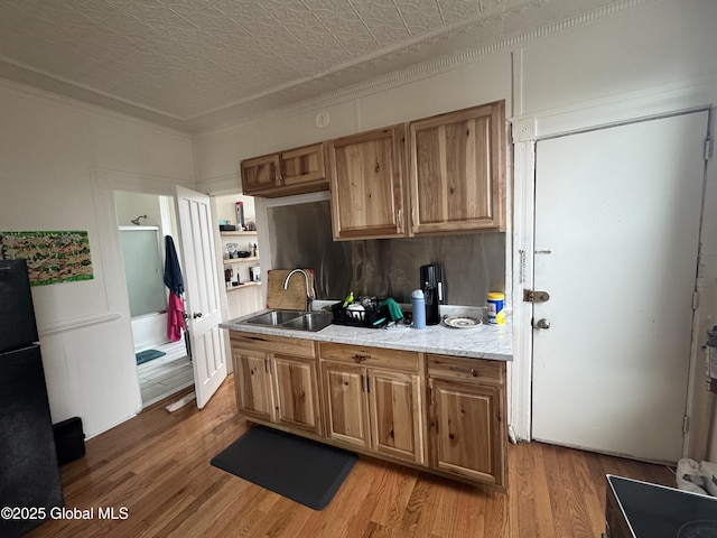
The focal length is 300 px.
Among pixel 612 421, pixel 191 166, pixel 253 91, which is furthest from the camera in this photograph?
pixel 191 166

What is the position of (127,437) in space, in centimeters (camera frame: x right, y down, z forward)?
(-191, 139, 244)

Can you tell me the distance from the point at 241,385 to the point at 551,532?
2174 mm

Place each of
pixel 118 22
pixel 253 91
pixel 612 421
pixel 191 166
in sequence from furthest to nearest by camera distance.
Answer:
pixel 191 166
pixel 253 91
pixel 612 421
pixel 118 22

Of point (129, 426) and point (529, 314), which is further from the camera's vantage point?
point (129, 426)

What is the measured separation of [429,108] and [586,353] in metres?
1.99

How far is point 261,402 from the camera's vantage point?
233 centimetres

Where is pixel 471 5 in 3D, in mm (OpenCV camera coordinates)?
(608, -1425, 1597)

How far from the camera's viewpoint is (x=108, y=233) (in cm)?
258

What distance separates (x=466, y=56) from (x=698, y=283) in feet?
6.38

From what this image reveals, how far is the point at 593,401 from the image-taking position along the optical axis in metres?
1.93

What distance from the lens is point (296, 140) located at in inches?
105

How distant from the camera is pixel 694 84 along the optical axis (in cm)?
157

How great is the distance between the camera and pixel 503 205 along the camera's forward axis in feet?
5.72

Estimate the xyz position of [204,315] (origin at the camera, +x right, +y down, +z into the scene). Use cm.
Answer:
(-151, 45, 289)

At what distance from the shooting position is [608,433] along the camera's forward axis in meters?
1.91

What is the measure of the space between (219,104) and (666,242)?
11.1 ft

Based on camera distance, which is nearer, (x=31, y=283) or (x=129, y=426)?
(x=31, y=283)

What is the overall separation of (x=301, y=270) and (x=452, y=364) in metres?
1.54

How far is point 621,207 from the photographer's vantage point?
1766 millimetres

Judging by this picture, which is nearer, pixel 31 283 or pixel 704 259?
pixel 704 259

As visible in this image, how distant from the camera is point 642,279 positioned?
1.76m

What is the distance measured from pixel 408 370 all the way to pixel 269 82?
2332mm
